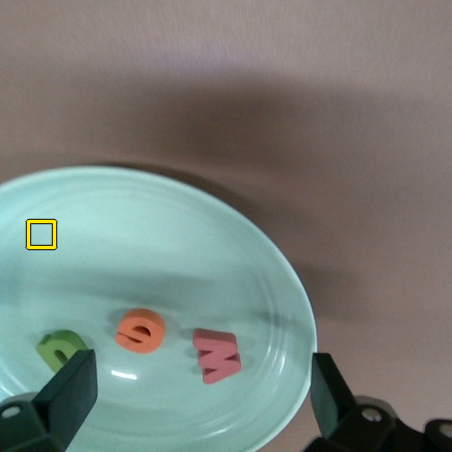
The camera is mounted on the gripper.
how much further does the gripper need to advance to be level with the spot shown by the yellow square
24 millimeters
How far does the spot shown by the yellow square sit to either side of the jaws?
83 millimeters to the left
